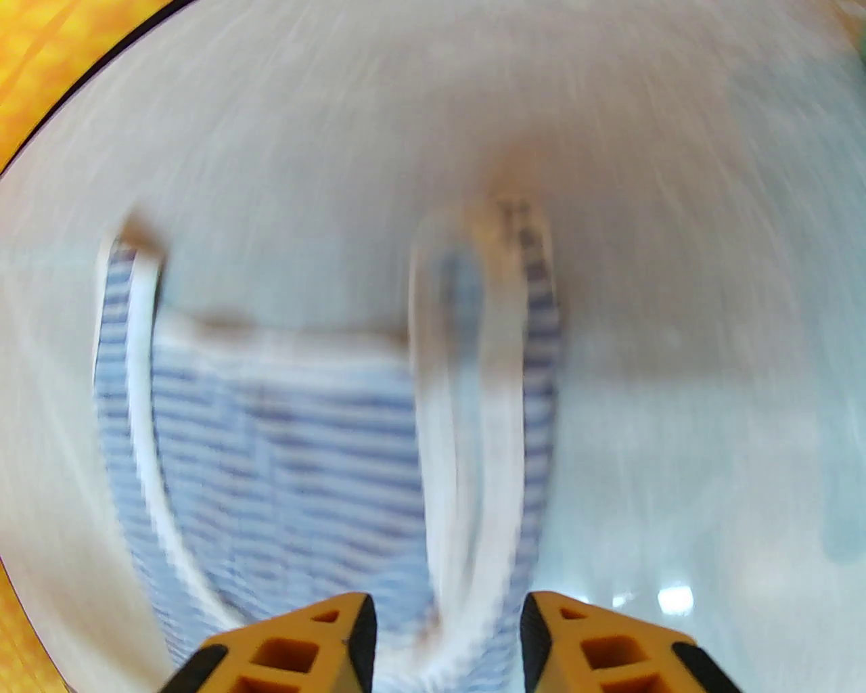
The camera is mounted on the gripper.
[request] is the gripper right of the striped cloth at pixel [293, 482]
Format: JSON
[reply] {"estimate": true}
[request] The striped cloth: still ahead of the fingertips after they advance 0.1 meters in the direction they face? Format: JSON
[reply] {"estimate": false}
